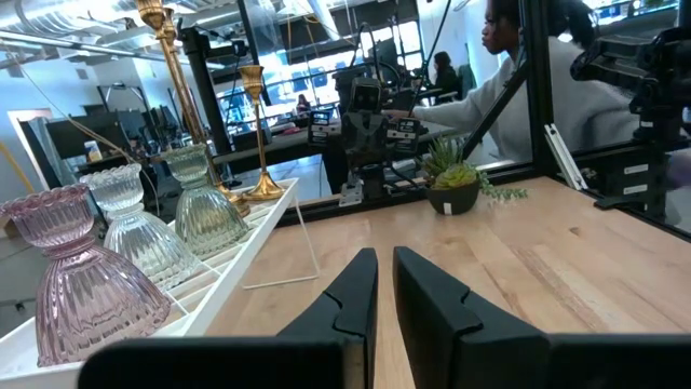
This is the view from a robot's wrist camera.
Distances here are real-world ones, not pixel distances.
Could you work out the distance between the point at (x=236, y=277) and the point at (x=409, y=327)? 203 millimeters
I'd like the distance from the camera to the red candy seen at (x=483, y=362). I don't see the red candy anywhere in the frame.
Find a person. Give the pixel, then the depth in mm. (x=570, y=97), 788 millimeters
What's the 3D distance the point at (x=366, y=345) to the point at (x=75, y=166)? 4965 millimeters
